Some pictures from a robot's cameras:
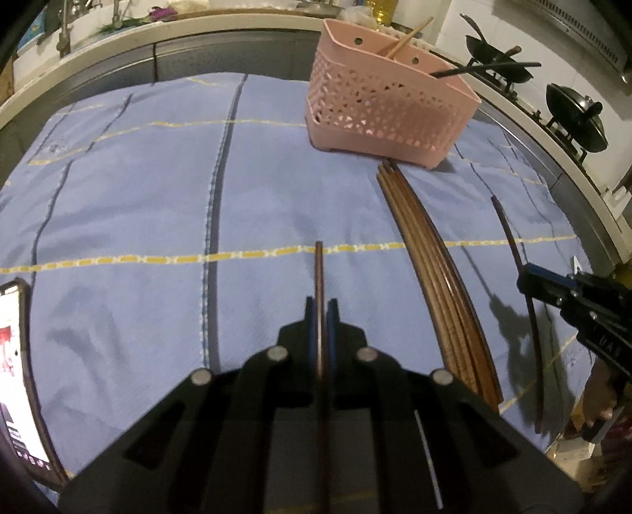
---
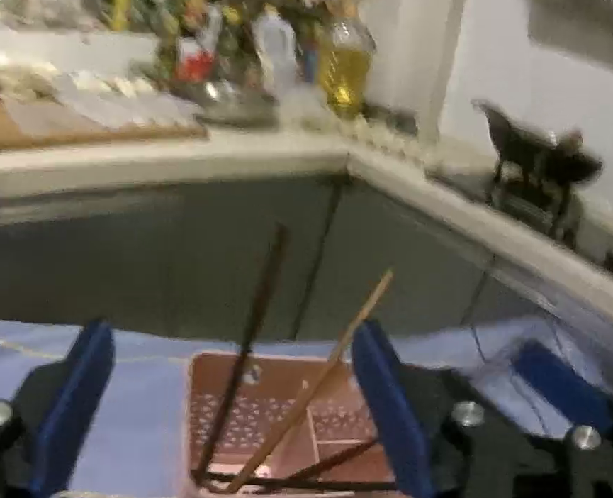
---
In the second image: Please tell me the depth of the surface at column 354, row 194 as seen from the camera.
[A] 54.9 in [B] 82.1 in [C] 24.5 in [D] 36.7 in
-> D
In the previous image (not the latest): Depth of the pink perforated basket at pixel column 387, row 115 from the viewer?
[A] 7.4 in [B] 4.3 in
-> A
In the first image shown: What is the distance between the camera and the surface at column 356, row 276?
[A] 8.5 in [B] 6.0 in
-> B
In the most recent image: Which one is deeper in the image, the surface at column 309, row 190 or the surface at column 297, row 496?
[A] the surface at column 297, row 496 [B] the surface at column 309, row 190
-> B
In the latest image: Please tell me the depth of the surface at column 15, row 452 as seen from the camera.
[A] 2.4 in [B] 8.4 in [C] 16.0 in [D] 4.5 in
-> A
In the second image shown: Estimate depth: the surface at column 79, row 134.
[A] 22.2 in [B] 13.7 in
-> A
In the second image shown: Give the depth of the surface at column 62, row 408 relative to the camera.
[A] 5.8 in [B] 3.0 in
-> B
